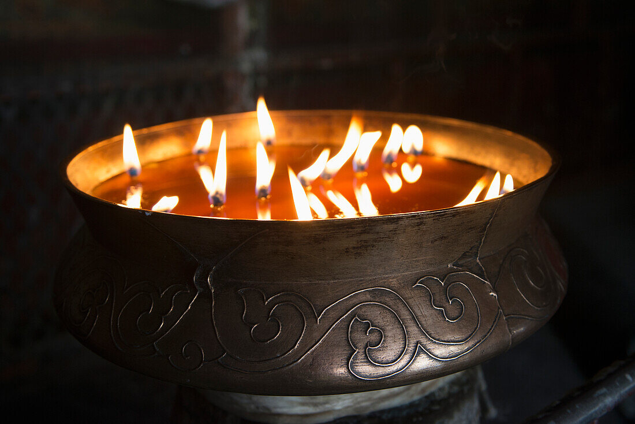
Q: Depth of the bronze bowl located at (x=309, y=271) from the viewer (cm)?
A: 59.7
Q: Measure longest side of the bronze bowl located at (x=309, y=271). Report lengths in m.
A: 0.370
